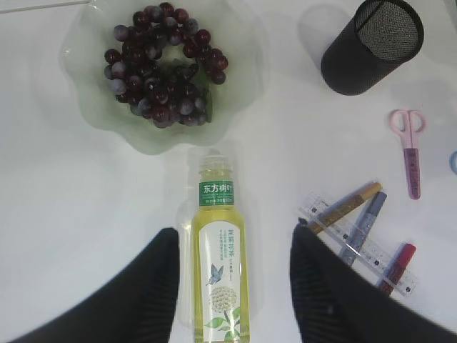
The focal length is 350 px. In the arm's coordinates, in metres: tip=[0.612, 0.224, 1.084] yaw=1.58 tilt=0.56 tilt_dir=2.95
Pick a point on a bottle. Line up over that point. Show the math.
Bottle: pixel (219, 267)
Where the gripper would land: (201, 232)
Gap right in the picture ≈ 0.019 m
Gap up in the picture ≈ -0.036 m
Picture right, in the arm's axes = (cos(yaw), sin(yaw)) = (cos(1.58), sin(1.58)) = (-0.009, 1.000)
Picture up, in the arm's axes = (-sin(yaw), cos(yaw)) = (-1.000, -0.009)
Move = gap right × picture right + gap up × picture up = 0.019 × (-0.009, 1.000) + (-0.036) × (-1.000, -0.009) = (0.036, 0.019) m
New position = tip + move = (0.612, 0.224) + (0.036, 0.019) = (0.648, 0.243) m
Distance to move = √(0.036² + 0.019²) = 0.041 m
Lined up already (within 0.02 m)? 0.041 ≥ 0.02, so no
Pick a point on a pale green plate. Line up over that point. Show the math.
Pale green plate: pixel (89, 38)
Where the gripper would land: (201, 232)
Gap right in the picture ≈ -0.132 m
Gap up in the picture ≈ 0.217 m
Picture right, in the arm's axes = (cos(yaw), sin(yaw)) = (cos(1.58), sin(1.58)) = (-0.009, 1.000)
Picture up, in the arm's axes = (-sin(yaw), cos(yaw)) = (-1.000, -0.009)
Move = gap right × picture right + gap up × picture up = -0.132 × (-0.009, 1.000) + 0.217 × (-1.000, -0.009) = (-0.216, -0.134) m
New position = tip + move = (0.612, 0.224) + (-0.216, -0.134) = (0.396, 0.090) m
Distance to move = √((-0.216)² + (-0.134)²) = 0.254 m
Lined up already (within 0.02 m)? 0.254 ≥ 0.02, so no
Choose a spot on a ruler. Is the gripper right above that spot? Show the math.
Ruler: pixel (370, 254)
Where the gripper would land: (201, 232)
Gap right in the picture ≈ 0.213 m
Gap up in the picture ≈ -0.027 m
Picture right, in the arm's axes = (cos(yaw), sin(yaw)) = (cos(1.58), sin(1.58)) = (-0.009, 1.000)
Picture up, in the arm's axes = (-sin(yaw), cos(yaw)) = (-1.000, -0.009)
Move = gap right × picture right + gap up × picture up = 0.213 × (-0.009, 1.000) + (-0.027) × (-1.000, -0.009) = (0.025, 0.213) m
New position = tip + move = (0.612, 0.224) + (0.025, 0.213) = (0.637, 0.437) m
Distance to move = √(0.025² + 0.213²) = 0.214 m
Lined up (within 0.02 m)? 0.214 ≥ 0.02, so no
